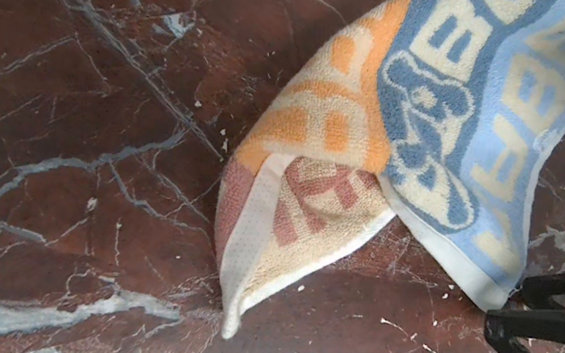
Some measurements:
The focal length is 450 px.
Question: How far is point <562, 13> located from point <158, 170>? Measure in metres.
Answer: That's roughly 0.219 metres.

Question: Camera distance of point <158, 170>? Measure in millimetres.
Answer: 193 millimetres or so.

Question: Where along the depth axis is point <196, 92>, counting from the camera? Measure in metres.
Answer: I'd estimate 0.199 metres.

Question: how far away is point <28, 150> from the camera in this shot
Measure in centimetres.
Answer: It's roughly 17.6 centimetres from the lens.

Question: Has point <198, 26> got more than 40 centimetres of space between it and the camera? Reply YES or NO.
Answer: NO

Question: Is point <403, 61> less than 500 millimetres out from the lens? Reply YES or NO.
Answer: YES

